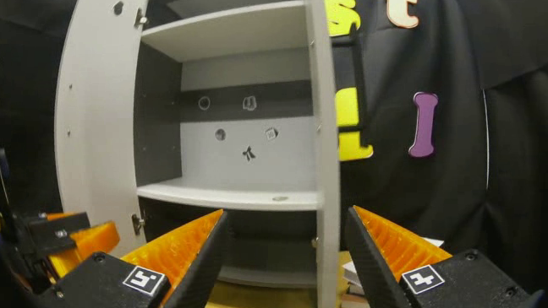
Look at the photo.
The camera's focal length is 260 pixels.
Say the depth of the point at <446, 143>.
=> Around 89.1 cm.
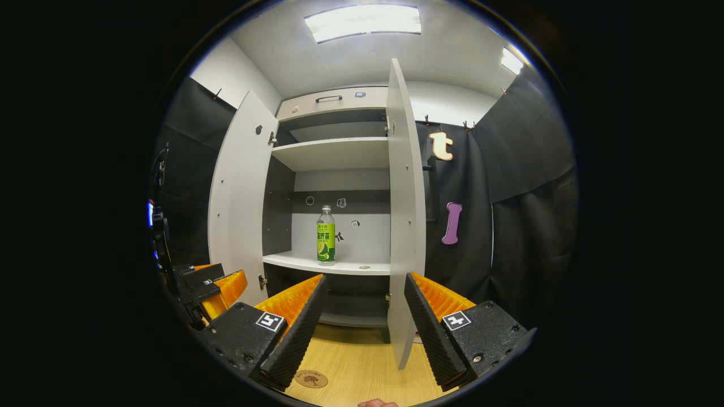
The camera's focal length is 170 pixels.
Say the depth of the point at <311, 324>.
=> Around 9.1 cm.
